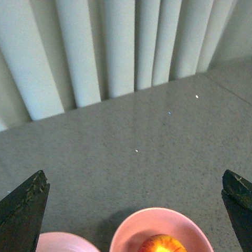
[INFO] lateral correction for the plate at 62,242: Left
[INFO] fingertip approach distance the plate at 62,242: 0.102 m
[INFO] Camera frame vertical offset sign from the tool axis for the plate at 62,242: Down
